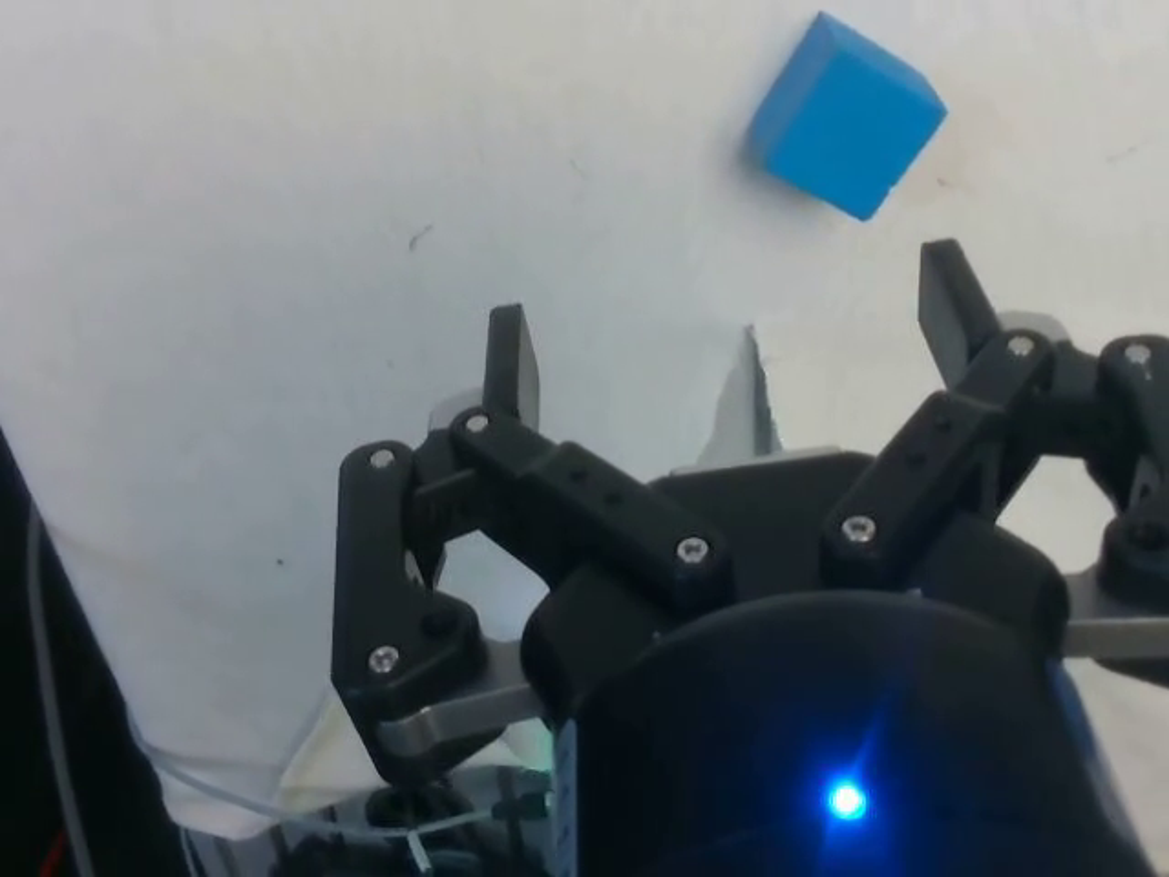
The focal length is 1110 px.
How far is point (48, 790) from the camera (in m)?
0.986
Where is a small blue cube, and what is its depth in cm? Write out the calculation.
Position in the image: (850, 114)
Endpoints: (803, 189), (889, 53)
Apparent size = √((889 − 803)² + (189 − 53)²) = 161 px
Actual size ≈ 5.9 cm
Distance from the camera = focal length × actual size ÷ apparent size = 1110 × 5.9 ÷ 161 = 40.7 cm
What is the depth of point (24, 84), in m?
0.463
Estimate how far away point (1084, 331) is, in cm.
50.7
